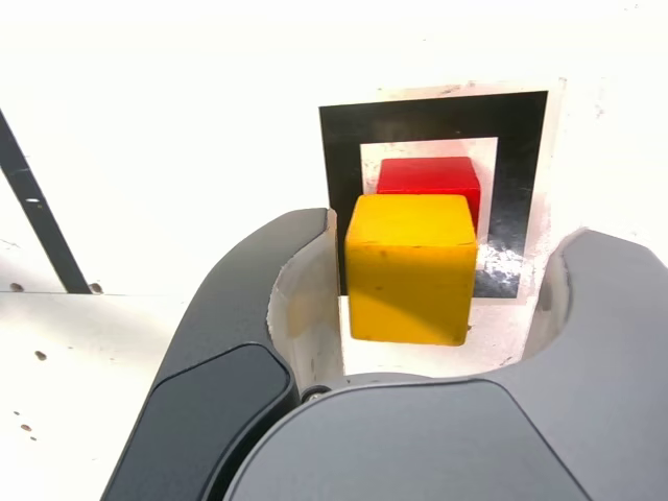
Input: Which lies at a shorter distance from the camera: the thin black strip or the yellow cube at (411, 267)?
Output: the yellow cube
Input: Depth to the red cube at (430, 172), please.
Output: about 17.3 cm
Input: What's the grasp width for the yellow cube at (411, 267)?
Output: about 4.0 cm
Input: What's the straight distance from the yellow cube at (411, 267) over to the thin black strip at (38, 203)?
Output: about 23.3 cm
